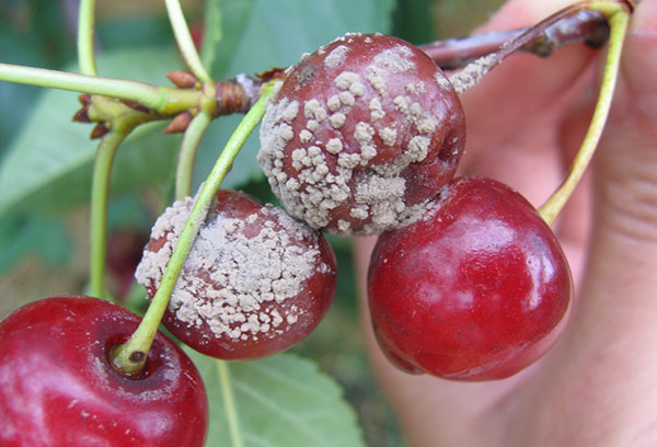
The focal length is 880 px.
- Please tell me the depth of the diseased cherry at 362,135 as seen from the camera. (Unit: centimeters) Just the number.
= 8.5
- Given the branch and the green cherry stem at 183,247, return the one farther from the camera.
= branch
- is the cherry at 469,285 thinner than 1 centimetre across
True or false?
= false
